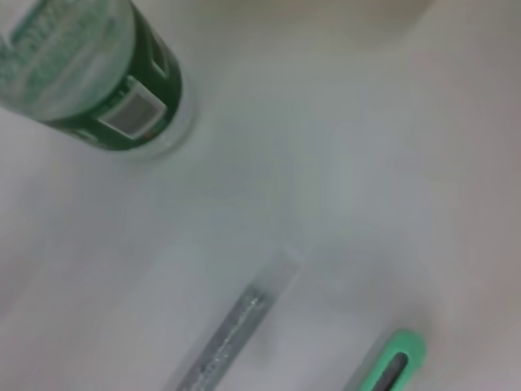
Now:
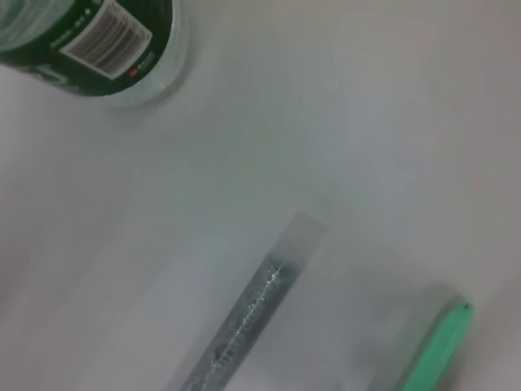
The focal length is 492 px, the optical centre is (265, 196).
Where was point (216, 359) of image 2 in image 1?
[202, 372]
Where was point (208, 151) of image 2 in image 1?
[204, 196]
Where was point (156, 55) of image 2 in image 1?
[167, 121]
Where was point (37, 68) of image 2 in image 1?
[76, 131]
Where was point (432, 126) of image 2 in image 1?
[385, 185]
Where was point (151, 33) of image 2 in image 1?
[165, 106]
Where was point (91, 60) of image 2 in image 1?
[119, 126]
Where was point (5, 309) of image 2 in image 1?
[21, 325]
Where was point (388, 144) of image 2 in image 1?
[350, 198]
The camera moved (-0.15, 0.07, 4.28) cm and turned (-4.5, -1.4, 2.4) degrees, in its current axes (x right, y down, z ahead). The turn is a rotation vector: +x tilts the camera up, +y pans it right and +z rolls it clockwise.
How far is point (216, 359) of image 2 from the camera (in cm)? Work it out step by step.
Same point in image 1: (202, 372)
Lens distortion: small
With the camera's turn undone = (202, 372) rotated by (4.5, 1.4, -2.4) degrees = (222, 331)
Shift in y = 331 - 359 = -28 px
Pixels from centre = 331 - 196 = 135 px
Depth = (focal length · move down - pixels from centre · move ahead) / shift = (492 · 0.07 - 135 · 4.28) / (-28) = (34.44 - 577.8) / (-28) = -543.36 / (-28) = 19.4 cm
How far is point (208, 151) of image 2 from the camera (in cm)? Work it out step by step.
Same point in image 1: (204, 196)
Lens distortion: small
With the camera's turn undone = (204, 196) rotated by (4.5, 1.4, -2.4) degrees = (215, 160)
Shift in y = 160 - 151 = 9 px, too small to triangulate
Depth by eye ≈ 20.2 cm
